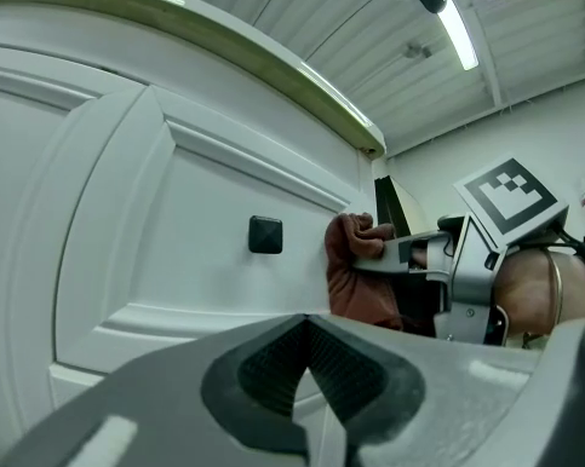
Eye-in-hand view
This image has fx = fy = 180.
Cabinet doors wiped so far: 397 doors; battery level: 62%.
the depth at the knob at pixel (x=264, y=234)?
15.0 cm
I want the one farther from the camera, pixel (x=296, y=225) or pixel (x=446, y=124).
pixel (x=446, y=124)
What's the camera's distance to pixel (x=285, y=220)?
18.6 cm
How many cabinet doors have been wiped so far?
397 doors
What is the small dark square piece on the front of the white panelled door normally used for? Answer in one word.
Opening
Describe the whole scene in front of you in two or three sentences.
A white panelled cabinet with a dark square knob fills the left and middle of the view, under a greenish-yellow top edge. On the right, a hand-held gripper with a black-and-white marker is holding a reddish-brown cloth by the cabinet, and part of a person's arm is visible. Above are a pale ceiling and a bright strip light.
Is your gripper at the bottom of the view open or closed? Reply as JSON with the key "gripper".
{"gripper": "open"}
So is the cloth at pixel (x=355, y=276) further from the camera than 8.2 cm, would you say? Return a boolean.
true
